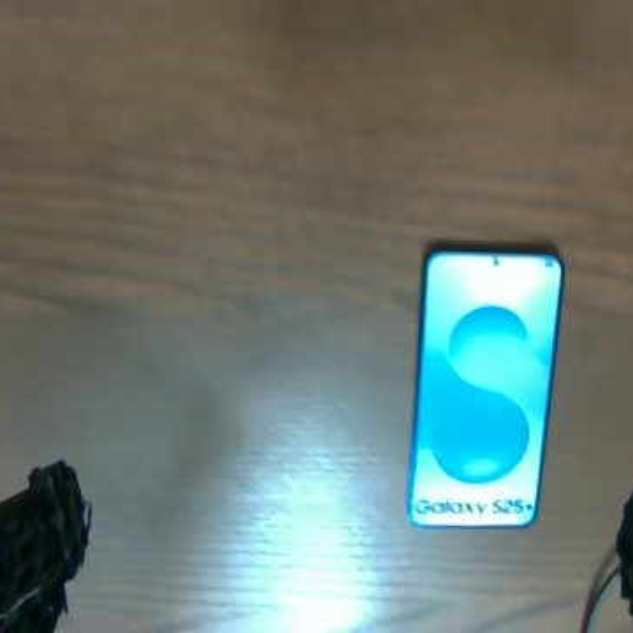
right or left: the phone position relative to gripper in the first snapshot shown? right
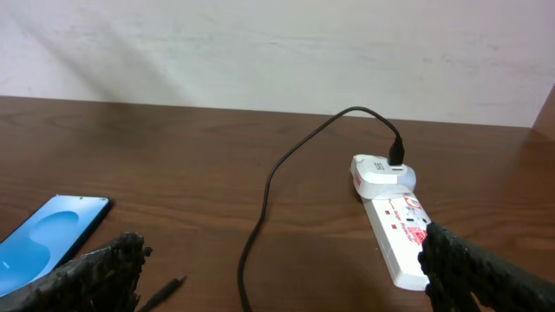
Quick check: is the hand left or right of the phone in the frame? right
